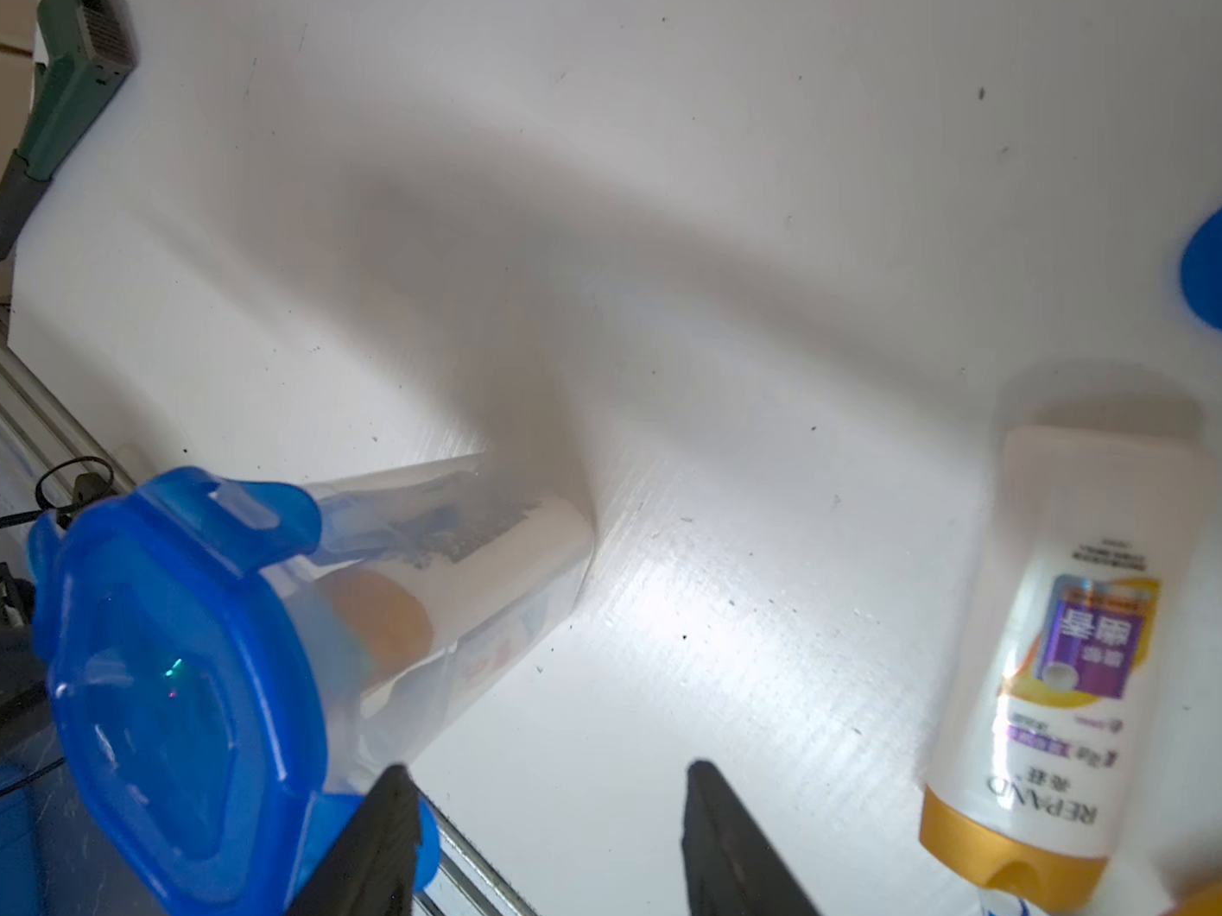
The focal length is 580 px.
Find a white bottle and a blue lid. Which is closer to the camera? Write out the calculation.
White bottle: at (1104, 498), depth ≈ 13.6 cm
Blue lid: at (189, 718), depth ≈ 11.2 cm
Compare the depths: 11.2 < 13.6
Closer to the camera: blue lid
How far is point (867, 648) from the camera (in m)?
0.184
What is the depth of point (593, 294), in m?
0.209
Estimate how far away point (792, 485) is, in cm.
18.7
